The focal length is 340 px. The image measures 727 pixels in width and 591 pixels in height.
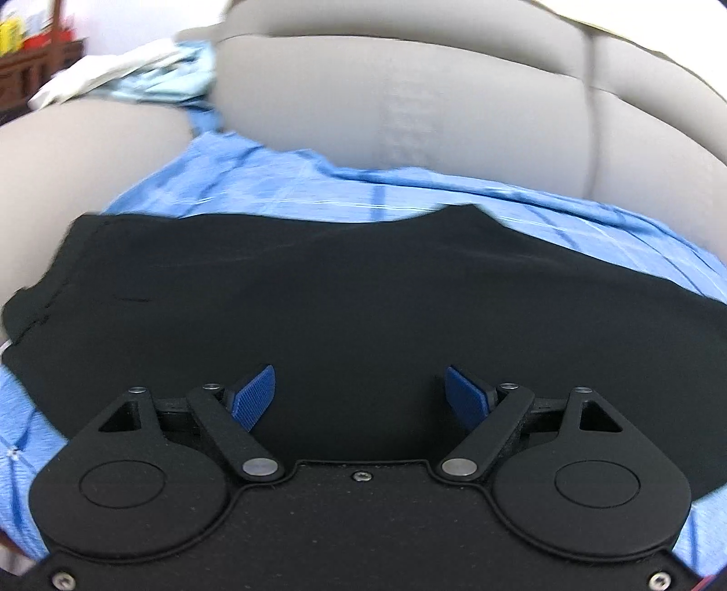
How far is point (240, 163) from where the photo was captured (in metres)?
0.45

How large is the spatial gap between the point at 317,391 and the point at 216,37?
0.68 meters

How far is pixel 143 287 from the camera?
19.0 centimetres

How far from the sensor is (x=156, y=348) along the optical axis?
0.15m

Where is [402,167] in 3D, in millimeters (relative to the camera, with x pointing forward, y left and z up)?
(477, -57, 177)

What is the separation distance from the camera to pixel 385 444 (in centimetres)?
13.3

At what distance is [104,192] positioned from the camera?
0.928 ft

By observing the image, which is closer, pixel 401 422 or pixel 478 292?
pixel 401 422

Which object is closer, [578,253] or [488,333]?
[488,333]

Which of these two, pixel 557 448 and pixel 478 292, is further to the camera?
pixel 478 292

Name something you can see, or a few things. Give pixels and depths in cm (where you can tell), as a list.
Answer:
- beige sofa backrest [409,104]: 44.3 cm
- armrest [82,158]
- blue striped cloth [318,190]: 39.0 cm
- black pants [346,299]: 19.7 cm

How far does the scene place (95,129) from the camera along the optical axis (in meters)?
0.29

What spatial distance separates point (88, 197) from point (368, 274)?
31.2cm

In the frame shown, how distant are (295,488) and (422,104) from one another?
50.4 centimetres

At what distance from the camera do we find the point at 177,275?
0.20 m

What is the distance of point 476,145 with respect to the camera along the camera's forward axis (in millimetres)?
456

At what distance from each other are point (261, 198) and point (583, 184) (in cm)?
50.8

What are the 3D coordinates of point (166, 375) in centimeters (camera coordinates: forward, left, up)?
(14.4, 9.7, -4.3)
